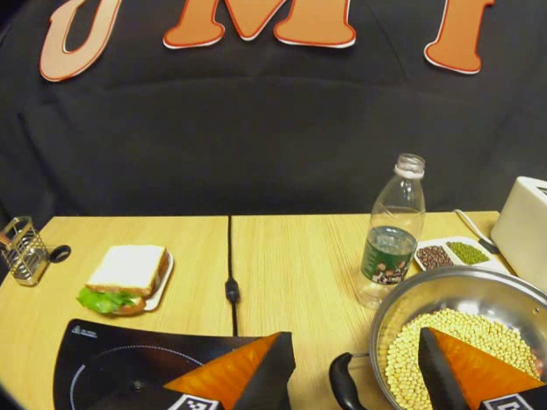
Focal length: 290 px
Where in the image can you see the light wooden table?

column 298, row 255

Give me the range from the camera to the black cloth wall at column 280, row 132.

0.483 m.

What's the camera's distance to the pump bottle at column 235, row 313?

Not in the image.

